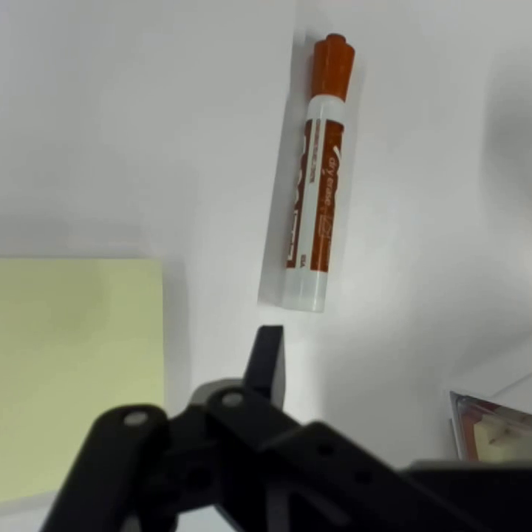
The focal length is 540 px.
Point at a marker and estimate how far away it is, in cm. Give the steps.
Location: (332, 61)
Edge pixels: (302, 310), (338, 34)
Span in the image = √((338 - 302)² + (310 - 34)²) = 278 px
Physical span ≈ 11.7 cm
Depth = focal length · physical span / span in the image = 540 · 11.7 / 278 = 22.7 cm
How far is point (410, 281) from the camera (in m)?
0.278
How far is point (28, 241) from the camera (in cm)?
17.9
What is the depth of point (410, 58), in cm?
27.2
